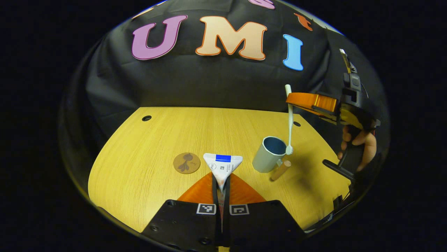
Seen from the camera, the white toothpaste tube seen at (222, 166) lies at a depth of one hundred thirty-one millimetres.
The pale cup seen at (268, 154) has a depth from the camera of two hundred forty-five millimetres.
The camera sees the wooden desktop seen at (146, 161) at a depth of two hundred seventy-six millimetres.
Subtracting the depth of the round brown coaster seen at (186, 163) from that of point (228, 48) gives one hundred one millimetres.
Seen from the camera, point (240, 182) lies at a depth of one hundred thirteen millimetres.
